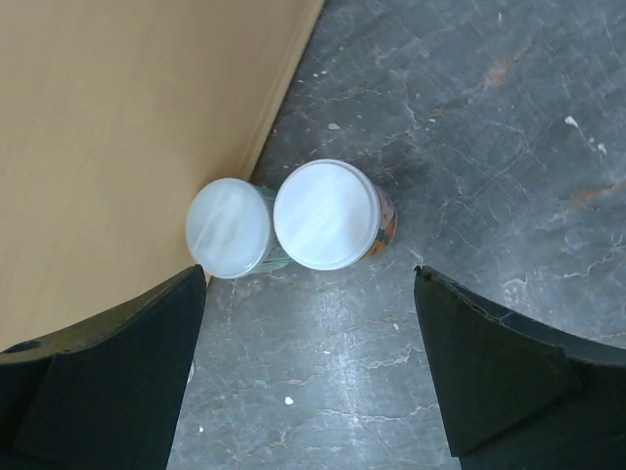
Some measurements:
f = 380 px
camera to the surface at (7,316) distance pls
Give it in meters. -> approx. 0.188 m
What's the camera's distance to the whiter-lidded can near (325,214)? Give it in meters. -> approx. 0.225 m
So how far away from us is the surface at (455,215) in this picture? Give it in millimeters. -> approx. 268 mm
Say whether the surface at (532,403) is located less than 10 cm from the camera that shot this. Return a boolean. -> true
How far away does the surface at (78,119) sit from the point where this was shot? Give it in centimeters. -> approx. 17.4 cm
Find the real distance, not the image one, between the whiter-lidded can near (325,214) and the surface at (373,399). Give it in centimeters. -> approx. 15.4 cm
